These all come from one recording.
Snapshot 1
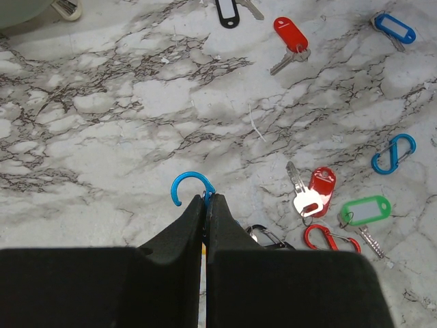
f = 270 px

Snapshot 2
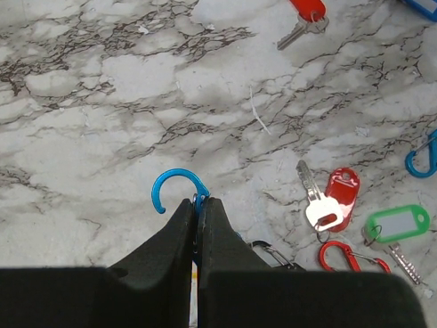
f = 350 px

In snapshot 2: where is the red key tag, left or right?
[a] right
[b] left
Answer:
[a] right
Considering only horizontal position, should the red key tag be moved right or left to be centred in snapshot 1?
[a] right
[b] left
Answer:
[b] left
